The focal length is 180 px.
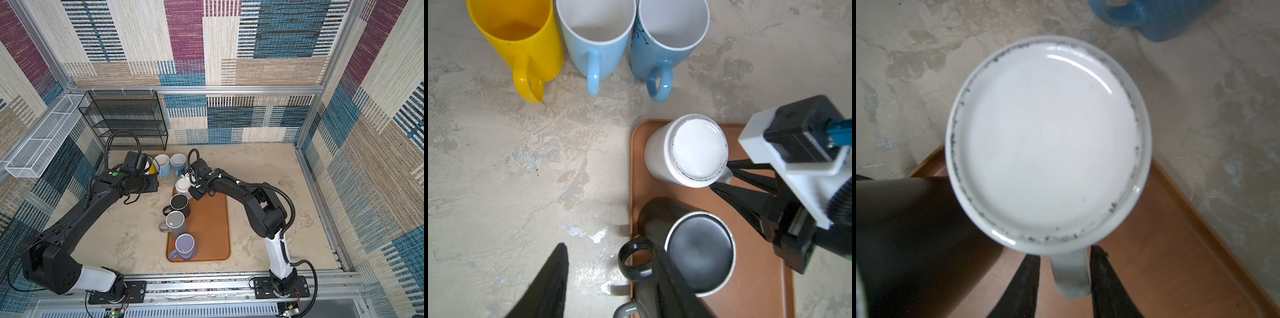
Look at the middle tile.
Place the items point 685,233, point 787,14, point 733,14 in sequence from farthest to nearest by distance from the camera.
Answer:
point 787,14 > point 733,14 > point 685,233

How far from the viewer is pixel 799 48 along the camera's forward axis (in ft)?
1.252

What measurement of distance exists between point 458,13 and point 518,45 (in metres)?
0.184

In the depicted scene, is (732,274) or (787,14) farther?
(787,14)

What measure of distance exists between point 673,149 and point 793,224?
11.9cm

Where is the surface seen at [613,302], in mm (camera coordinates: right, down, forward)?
(-41, 198, 266)

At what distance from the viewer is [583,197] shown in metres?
0.260

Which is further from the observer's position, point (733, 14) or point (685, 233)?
point (733, 14)

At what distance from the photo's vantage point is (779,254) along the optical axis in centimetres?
19.6

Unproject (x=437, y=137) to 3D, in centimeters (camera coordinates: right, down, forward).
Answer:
(-28.2, -2.8, 21.0)

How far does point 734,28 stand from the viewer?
0.346 metres

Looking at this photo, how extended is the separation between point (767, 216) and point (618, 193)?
17.6 centimetres

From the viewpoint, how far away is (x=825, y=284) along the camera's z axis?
0.365m

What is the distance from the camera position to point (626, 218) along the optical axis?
0.276 m

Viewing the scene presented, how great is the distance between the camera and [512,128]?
0.237 meters

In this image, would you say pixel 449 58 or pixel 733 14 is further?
pixel 733 14

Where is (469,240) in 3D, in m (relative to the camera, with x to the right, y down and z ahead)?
(-0.233, 0.105, 0.217)

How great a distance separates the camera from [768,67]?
0.360 meters

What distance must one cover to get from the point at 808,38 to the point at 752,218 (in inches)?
15.00

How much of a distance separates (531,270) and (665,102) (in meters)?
0.312

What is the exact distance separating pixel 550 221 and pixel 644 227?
13.5 cm

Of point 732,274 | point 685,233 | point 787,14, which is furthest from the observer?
point 787,14

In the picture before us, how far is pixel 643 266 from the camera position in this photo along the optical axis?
0.195m
